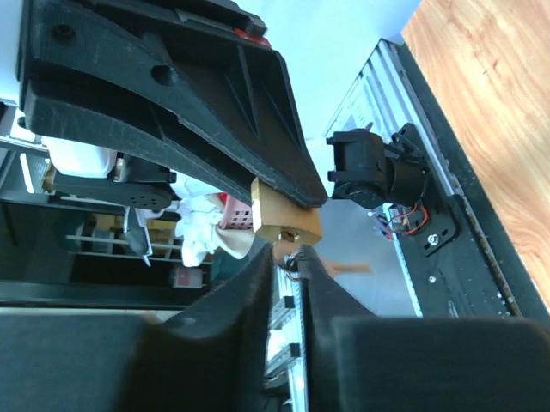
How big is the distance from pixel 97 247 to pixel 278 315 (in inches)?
176.01

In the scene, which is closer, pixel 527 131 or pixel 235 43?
pixel 235 43

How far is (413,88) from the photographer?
0.58m

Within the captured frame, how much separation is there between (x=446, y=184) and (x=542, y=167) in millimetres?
129

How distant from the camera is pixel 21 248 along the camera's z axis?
4426mm

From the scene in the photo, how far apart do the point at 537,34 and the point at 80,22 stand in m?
0.44

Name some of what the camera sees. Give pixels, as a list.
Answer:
- key [290,261]

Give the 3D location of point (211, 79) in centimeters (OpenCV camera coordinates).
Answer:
(-2.8, -5.6, 16.5)

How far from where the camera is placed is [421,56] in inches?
21.61

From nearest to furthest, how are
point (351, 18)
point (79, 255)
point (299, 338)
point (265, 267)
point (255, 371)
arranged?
point (255, 371) → point (265, 267) → point (351, 18) → point (299, 338) → point (79, 255)

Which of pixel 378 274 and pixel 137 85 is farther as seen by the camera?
pixel 378 274

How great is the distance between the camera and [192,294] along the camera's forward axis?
4569mm

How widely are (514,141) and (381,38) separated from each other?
0.38m

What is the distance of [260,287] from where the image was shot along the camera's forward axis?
104mm

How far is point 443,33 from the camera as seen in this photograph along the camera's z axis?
50.8 cm

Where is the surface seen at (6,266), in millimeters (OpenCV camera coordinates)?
(-2932, 664, 4263)

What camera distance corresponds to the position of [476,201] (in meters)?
0.42

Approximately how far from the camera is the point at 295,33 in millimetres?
642
